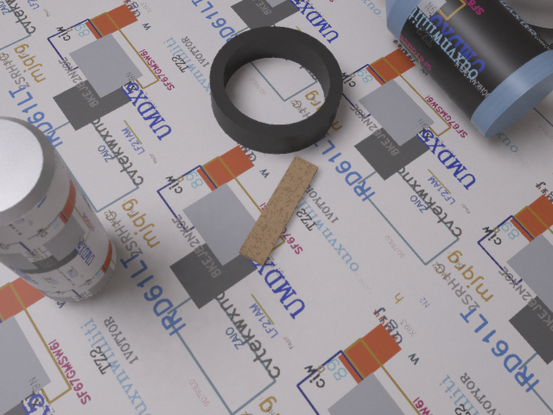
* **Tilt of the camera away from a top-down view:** 24 degrees
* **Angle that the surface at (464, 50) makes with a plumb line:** 39 degrees
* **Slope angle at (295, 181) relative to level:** 0 degrees
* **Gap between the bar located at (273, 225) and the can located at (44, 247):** 8 centimeters
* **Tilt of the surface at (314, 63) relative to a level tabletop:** 90 degrees
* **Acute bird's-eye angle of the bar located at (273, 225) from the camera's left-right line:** 62 degrees
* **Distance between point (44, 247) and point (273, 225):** 15 centimeters
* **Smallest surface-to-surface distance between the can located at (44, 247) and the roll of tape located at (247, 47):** 11 centimeters
